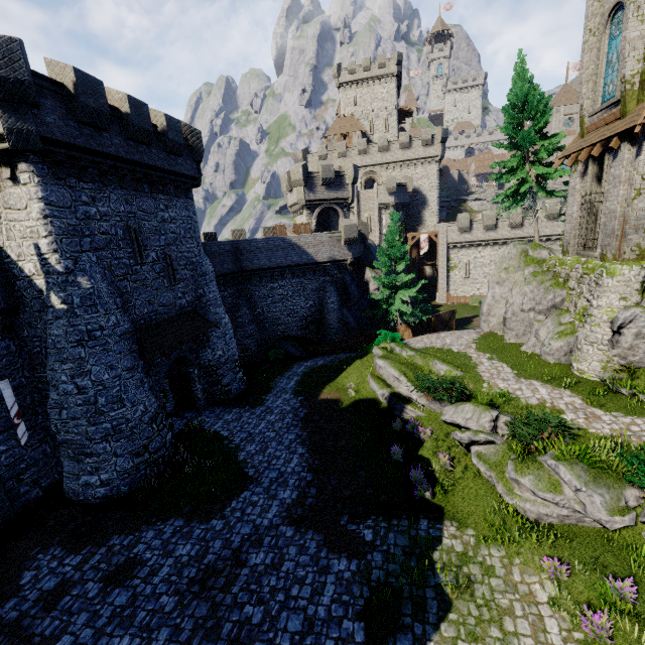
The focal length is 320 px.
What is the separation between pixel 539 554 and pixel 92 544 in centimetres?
1489

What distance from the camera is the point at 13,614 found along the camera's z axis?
9648 millimetres

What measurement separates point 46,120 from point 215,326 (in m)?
12.2

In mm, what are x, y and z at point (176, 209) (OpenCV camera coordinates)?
(-8587, -6685, 19016)

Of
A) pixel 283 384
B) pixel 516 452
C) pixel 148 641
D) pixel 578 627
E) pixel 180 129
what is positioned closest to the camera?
pixel 578 627

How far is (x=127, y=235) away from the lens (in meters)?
15.5

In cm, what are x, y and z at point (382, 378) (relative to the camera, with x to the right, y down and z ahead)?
(383, 357, 2061)

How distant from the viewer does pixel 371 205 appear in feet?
151

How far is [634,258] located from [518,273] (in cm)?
789

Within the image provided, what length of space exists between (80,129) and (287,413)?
647 inches

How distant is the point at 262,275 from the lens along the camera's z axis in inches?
1123

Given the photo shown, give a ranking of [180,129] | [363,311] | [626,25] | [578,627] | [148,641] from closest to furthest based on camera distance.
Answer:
[578,627], [148,641], [626,25], [180,129], [363,311]

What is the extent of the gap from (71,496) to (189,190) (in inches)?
679

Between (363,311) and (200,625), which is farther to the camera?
(363,311)

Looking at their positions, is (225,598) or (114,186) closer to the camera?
(225,598)

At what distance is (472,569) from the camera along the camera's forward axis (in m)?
9.30

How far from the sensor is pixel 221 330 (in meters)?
21.8

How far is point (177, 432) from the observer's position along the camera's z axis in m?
18.5

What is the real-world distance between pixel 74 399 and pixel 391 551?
1329 centimetres

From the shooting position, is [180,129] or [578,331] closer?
[578,331]

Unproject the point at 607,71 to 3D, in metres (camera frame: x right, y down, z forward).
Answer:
(13.81, -12.20, 15.65)

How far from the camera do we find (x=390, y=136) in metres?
57.5

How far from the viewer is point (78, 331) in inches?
510
